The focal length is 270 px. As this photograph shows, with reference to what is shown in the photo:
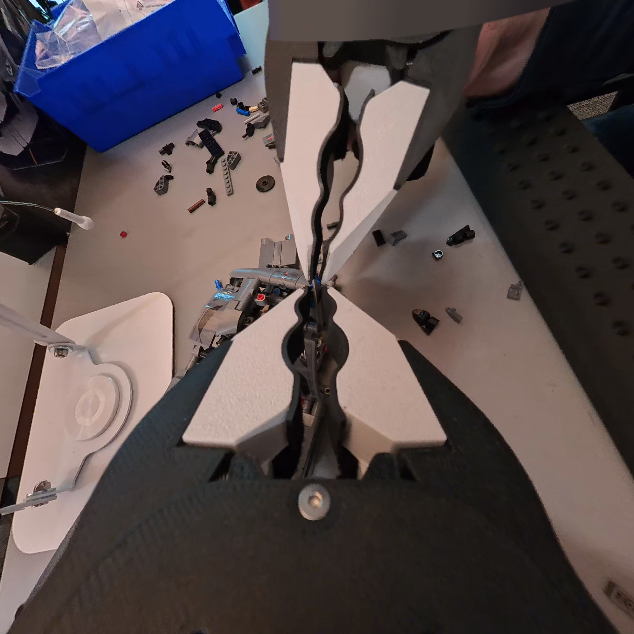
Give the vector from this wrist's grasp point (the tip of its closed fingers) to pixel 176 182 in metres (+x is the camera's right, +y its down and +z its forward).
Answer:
(-0.193, -0.170, 0.214)

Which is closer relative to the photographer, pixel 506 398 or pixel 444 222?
pixel 506 398

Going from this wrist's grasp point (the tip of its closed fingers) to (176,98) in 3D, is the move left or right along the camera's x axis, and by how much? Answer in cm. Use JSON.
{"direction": "left", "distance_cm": 21.2}

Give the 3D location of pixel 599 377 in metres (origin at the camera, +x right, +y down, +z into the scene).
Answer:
(0.184, 0.040, 0.174)

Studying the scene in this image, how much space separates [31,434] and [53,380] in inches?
2.17

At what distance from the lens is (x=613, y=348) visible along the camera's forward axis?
17.1 centimetres

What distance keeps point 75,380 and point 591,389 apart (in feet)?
1.490

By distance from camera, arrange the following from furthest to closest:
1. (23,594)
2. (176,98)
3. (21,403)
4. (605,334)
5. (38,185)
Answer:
1. (176,98)
2. (38,185)
3. (21,403)
4. (23,594)
5. (605,334)

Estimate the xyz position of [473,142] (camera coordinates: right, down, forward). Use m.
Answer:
(0.147, -0.164, 0.250)

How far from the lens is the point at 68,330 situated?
31.4cm

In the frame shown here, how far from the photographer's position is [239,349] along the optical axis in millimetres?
91

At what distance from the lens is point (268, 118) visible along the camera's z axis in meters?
0.356

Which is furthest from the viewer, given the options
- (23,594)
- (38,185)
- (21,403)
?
(38,185)

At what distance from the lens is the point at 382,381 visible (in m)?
0.079

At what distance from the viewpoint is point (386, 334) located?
0.098 meters

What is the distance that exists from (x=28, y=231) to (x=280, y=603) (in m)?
0.512

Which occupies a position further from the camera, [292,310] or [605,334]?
[605,334]

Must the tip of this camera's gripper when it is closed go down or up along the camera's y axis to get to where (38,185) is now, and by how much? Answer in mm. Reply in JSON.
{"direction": "up", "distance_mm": 161}

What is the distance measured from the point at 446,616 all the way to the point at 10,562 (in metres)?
0.398

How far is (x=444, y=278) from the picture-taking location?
23.3 cm

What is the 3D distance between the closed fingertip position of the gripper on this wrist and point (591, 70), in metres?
0.304

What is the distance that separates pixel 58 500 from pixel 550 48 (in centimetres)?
55.9

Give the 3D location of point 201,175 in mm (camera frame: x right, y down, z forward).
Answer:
(-155, -190, 357)

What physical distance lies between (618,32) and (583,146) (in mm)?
72

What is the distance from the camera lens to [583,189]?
0.208 meters

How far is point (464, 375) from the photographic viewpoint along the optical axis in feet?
0.669

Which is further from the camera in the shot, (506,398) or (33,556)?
(33,556)
